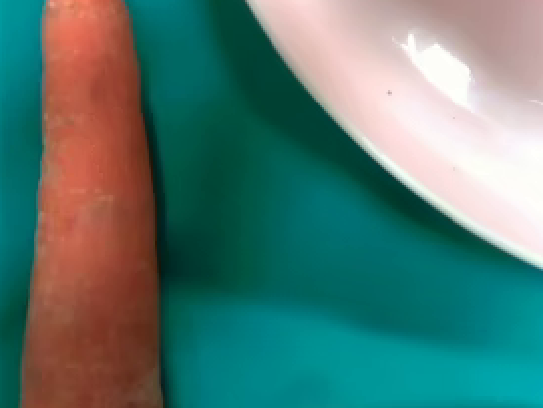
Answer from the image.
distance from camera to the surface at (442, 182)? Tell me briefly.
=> It's roughly 9.7 cm from the lens.
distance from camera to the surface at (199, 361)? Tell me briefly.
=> It's roughly 12.4 cm from the lens.
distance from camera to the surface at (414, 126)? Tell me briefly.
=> It's roughly 10.1 cm from the lens.
